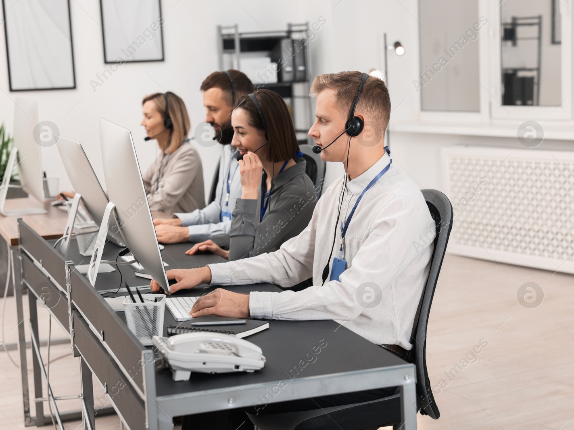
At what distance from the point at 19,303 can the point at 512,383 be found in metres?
2.01

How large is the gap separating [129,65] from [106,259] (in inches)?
126

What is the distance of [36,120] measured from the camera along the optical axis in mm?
2704

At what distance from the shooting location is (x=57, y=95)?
4790 millimetres

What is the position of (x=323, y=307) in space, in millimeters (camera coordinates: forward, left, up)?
(1446, -81, -206)

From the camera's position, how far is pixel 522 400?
245cm

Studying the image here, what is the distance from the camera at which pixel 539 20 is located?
170 inches

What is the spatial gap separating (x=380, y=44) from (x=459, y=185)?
1333mm

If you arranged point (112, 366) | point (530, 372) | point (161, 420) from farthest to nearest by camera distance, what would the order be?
1. point (530, 372)
2. point (112, 366)
3. point (161, 420)

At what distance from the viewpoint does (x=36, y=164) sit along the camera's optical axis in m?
2.87

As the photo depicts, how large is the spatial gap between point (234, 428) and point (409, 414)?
579 millimetres

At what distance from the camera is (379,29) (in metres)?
5.17

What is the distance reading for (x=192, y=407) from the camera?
106 centimetres

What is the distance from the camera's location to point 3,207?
319cm

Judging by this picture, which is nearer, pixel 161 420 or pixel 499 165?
pixel 161 420

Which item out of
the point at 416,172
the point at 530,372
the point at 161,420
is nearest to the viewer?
the point at 161,420

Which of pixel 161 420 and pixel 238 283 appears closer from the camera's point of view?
pixel 161 420

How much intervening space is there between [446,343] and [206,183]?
297 cm

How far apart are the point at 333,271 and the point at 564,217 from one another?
297 centimetres

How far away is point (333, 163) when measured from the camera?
17.8 feet

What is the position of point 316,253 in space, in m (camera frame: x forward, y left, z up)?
(1.78, -0.08, -0.10)

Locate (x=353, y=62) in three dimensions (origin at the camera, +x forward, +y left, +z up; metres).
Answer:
(5.20, -0.53, 1.22)

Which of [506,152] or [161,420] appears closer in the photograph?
[161,420]
